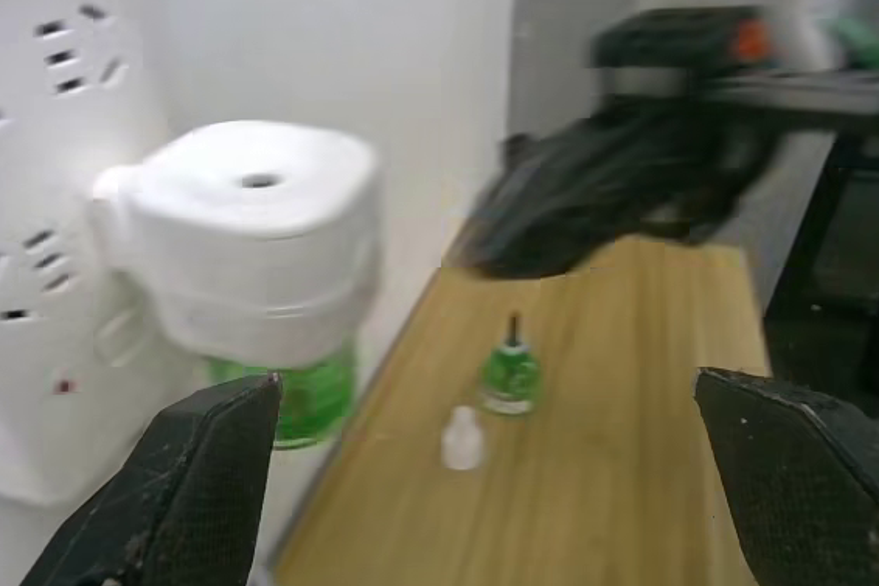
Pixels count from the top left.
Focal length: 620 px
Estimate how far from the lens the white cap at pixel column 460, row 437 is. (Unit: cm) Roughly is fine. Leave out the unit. 43
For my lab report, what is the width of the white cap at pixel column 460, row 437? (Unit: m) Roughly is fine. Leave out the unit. 0.03
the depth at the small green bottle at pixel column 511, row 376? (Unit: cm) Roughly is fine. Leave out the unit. 46
